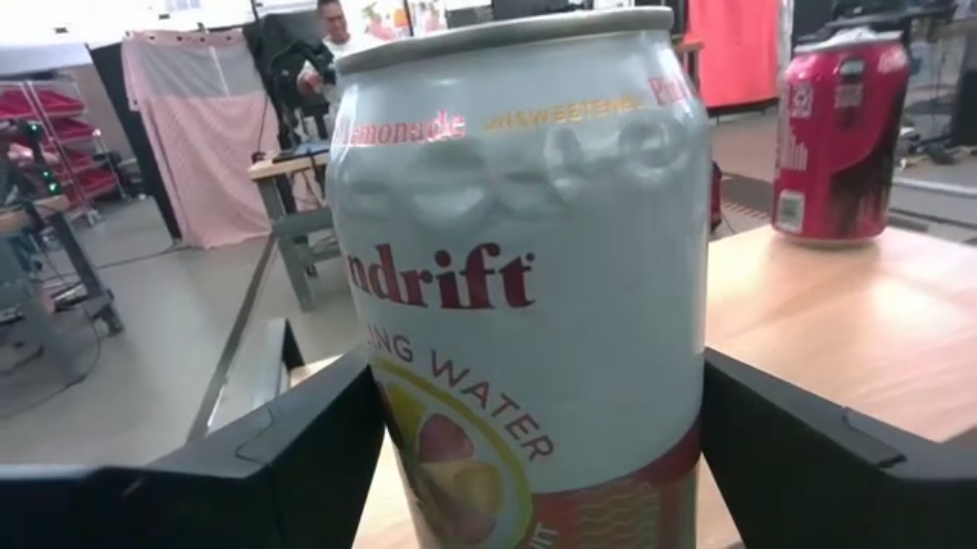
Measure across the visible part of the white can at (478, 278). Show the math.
Physical span ~ 5.6 cm
Opposite edges: (350, 278), (704, 278)
Apparent span = 704 - 350 = 354 px
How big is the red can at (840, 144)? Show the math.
Physical span ~ 11.8 cm
Opposite edges: (832, 241), (849, 39)
Apparent span = sqrt((849 - 832)**2 + (241 - 39)**2) = 203 px
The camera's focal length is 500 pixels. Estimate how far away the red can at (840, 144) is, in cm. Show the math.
Depth = focal length * physical span / apparent span = 500 * 11.8 / 203 = 29.1 cm
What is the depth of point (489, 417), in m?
0.07
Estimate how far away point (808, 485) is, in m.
0.07
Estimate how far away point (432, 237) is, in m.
0.06
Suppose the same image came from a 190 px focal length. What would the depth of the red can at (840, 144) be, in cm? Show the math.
Depth = focal length * physical span / apparent span = 190 * 11.8 / 203 = 11.0 cm
